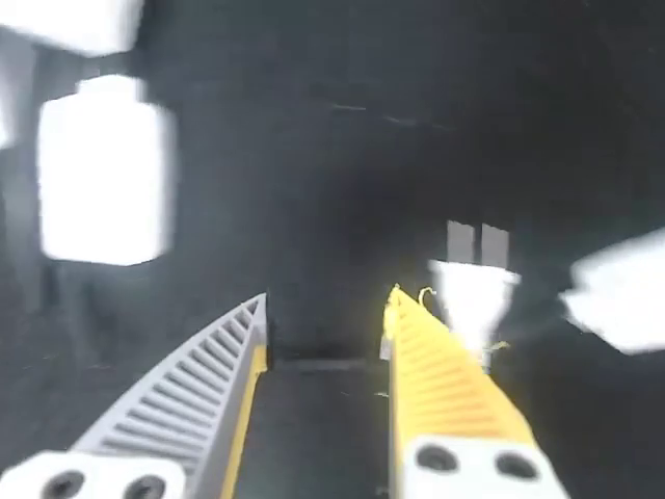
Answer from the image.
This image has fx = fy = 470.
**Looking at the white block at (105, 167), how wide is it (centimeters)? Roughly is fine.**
5

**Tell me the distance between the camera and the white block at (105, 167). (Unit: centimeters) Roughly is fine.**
16

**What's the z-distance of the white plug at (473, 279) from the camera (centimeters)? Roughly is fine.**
18

